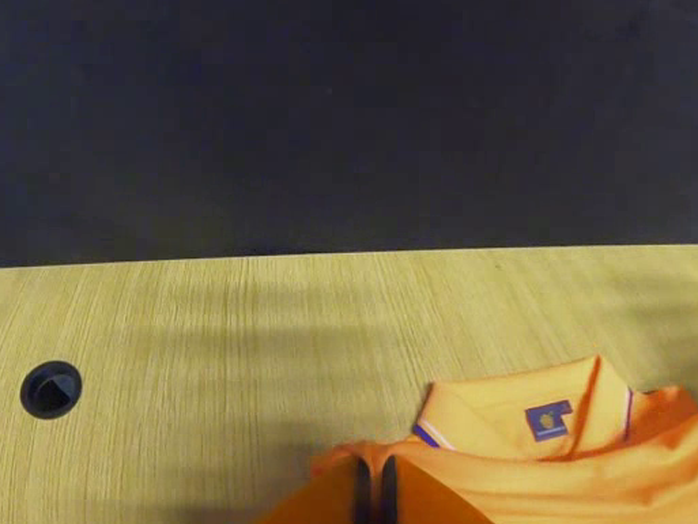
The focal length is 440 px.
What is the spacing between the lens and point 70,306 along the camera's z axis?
0.349 m

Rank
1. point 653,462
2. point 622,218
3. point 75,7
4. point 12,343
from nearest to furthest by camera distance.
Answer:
point 75,7 → point 653,462 → point 12,343 → point 622,218

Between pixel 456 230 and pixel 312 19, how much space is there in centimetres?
25.1

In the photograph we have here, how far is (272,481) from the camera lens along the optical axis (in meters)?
0.250

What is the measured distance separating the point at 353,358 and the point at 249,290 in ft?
0.390

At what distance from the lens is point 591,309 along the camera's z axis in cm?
38.1

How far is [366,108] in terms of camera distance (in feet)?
0.909

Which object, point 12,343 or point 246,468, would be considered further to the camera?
point 12,343

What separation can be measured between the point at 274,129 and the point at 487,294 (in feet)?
0.832

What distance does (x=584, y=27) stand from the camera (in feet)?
0.755

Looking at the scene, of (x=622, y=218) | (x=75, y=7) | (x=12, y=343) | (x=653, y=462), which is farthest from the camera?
(x=622, y=218)

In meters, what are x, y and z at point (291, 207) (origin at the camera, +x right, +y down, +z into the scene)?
(-0.047, -0.050, 0.349)

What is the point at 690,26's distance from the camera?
8.45 inches

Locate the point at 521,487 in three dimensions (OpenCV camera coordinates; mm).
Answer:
(110, 166, 231)

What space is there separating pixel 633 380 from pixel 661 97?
28.4 centimetres

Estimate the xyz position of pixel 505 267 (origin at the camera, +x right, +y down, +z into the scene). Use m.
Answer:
(0.159, 0.005, 0.424)

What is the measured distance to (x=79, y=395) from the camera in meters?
0.283

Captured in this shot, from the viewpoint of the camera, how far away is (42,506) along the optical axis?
20.4 centimetres

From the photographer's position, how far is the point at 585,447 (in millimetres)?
259

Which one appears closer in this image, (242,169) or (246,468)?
(246,468)

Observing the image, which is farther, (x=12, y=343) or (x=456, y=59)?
(x=12, y=343)

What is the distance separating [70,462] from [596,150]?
508 mm

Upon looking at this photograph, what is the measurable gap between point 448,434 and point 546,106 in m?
0.281
